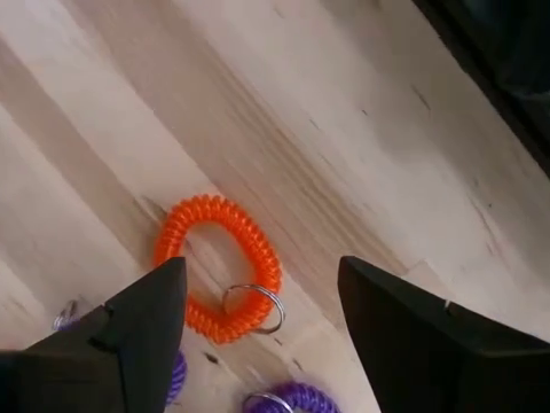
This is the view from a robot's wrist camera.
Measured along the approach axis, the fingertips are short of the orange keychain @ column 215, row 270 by 0.040 meters.
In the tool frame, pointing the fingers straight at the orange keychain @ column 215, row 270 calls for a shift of 0.018 meters left and 0.023 meters down.
